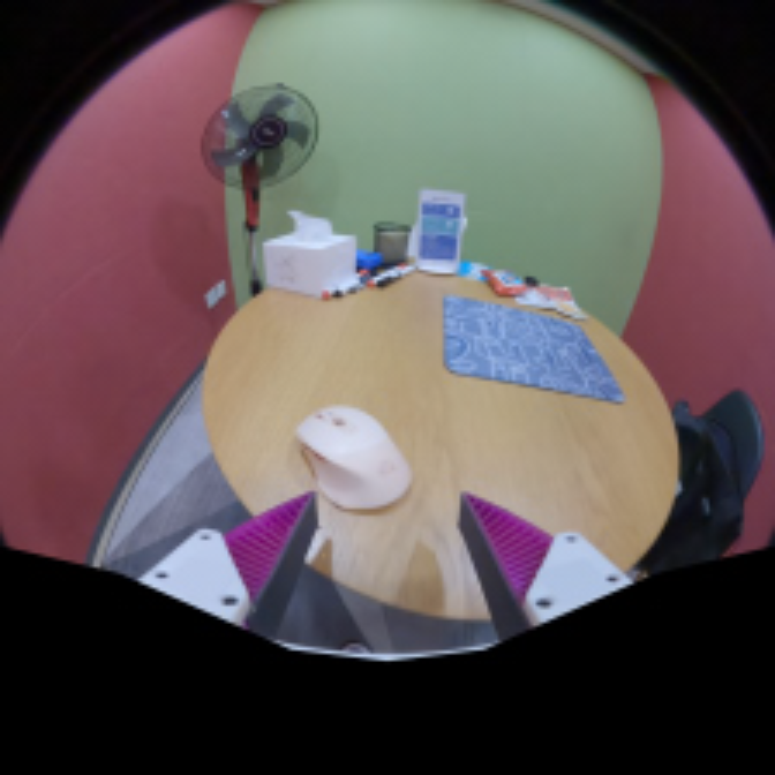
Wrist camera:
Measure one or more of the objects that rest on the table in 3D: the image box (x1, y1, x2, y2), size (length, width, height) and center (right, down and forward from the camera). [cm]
- white computer mouse: [298, 405, 412, 509]; [9.3, 6.2, 4.3]; [-3.0, 5.9, 23.8] cm

